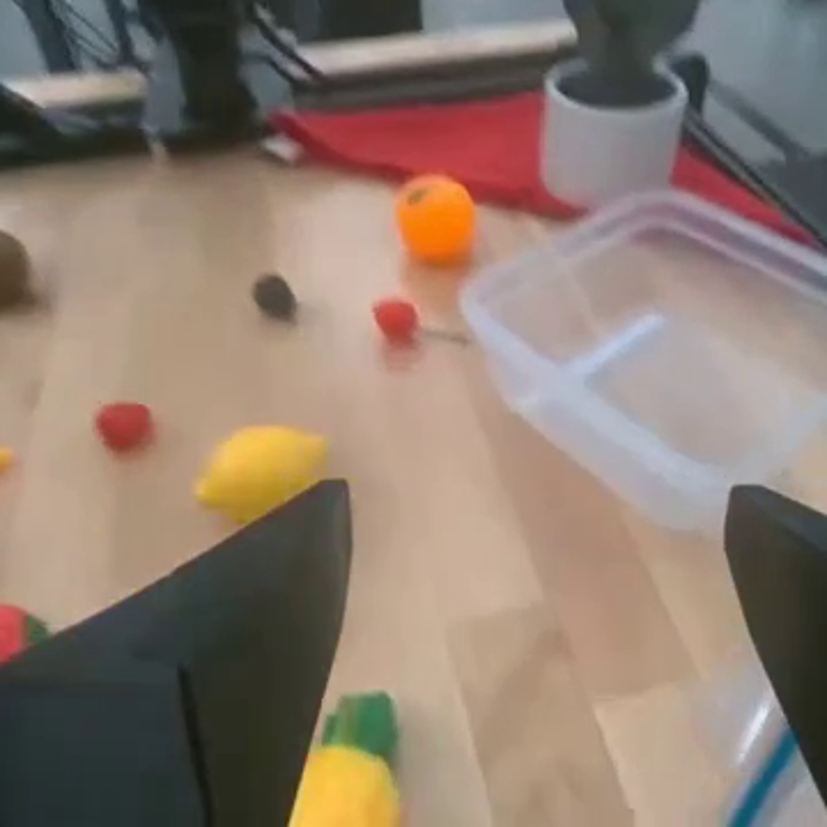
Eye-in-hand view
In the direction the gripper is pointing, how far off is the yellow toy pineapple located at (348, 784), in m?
~0.08 m

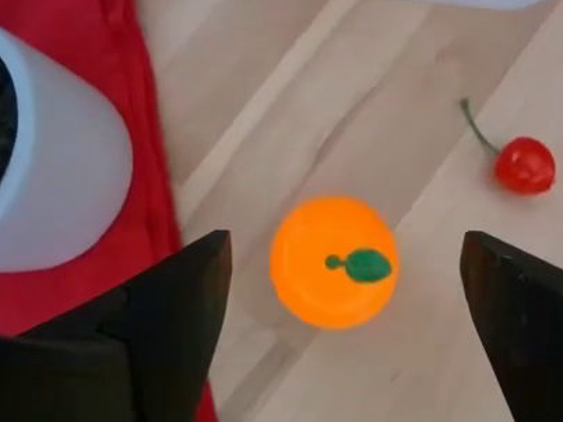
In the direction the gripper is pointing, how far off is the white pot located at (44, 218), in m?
~0.05 m

